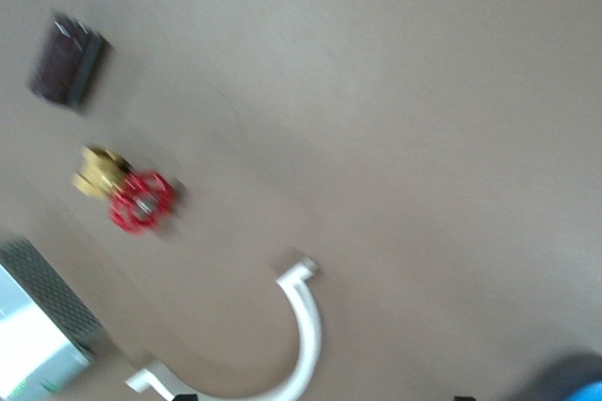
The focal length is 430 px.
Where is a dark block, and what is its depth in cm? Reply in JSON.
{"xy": [67, 59], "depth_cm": 31.4}
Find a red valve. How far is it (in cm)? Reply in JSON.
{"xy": [140, 196], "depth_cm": 31.6}
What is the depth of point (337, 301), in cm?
36.1
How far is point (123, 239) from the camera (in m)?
0.368
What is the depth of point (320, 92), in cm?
32.2
